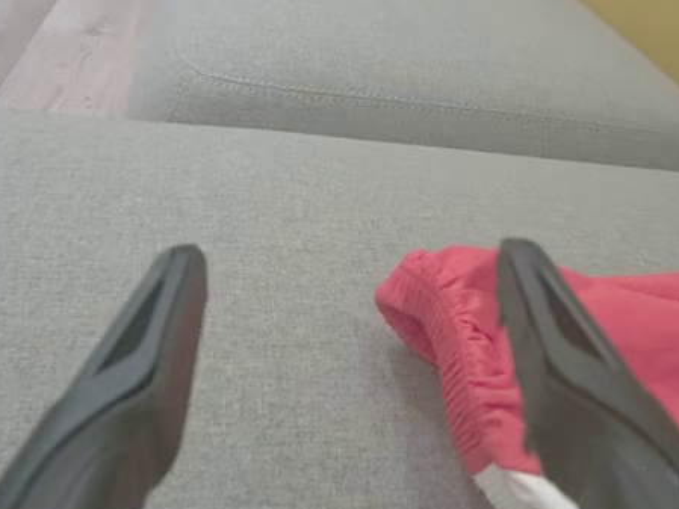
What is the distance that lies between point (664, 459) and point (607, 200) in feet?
1.276

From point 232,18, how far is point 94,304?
449 mm

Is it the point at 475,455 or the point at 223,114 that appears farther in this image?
the point at 223,114

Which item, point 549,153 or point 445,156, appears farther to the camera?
point 549,153

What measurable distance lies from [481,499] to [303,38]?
49.4 cm

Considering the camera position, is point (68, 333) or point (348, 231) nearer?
point (68, 333)

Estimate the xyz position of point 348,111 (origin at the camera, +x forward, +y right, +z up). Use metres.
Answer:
(0.618, 0.008, 0.122)

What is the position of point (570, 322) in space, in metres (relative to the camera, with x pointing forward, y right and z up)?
(0.088, 0.027, -0.008)

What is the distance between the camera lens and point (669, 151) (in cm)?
69.0

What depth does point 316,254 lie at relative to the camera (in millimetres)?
336

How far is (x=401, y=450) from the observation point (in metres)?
0.253

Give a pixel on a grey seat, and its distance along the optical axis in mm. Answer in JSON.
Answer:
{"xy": [362, 5], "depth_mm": 720}

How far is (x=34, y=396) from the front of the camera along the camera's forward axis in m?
0.248

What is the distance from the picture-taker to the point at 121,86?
1.306 metres

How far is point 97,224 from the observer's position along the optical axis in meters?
0.332

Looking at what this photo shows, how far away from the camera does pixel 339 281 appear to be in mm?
321

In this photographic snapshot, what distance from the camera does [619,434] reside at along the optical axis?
0.076 m

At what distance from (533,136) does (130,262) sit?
1.460ft
